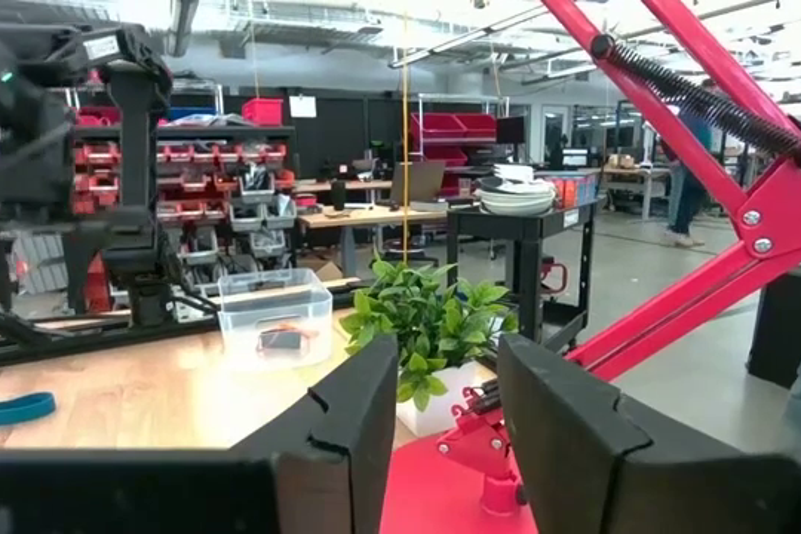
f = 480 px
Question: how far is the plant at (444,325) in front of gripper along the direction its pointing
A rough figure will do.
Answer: about 26 centimetres

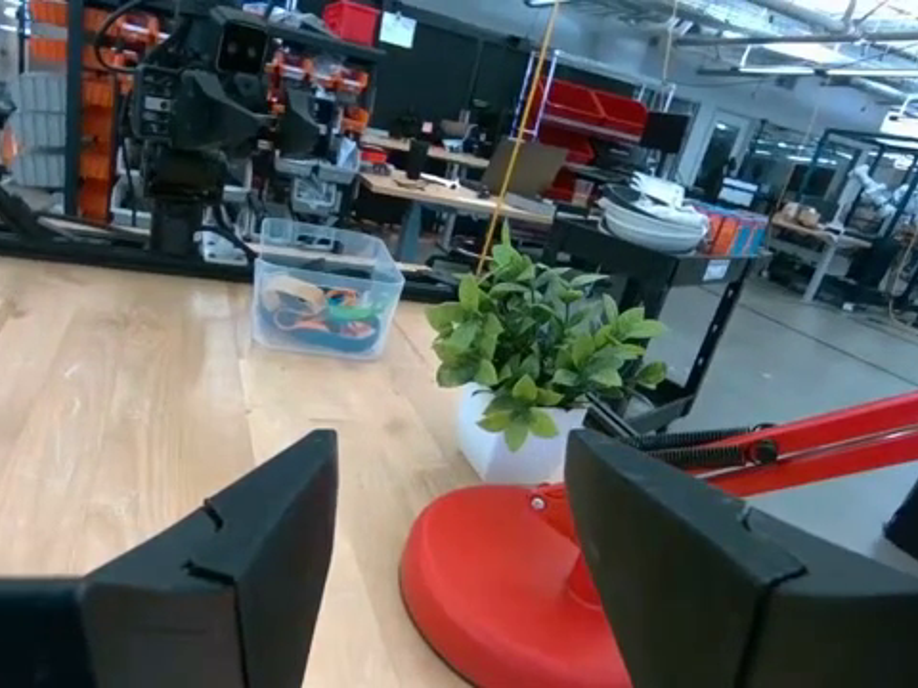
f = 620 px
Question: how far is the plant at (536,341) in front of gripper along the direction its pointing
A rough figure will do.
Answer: about 28 centimetres

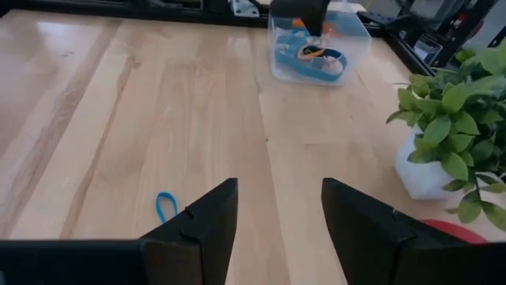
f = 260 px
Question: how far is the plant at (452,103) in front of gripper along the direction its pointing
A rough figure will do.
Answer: about 9 centimetres

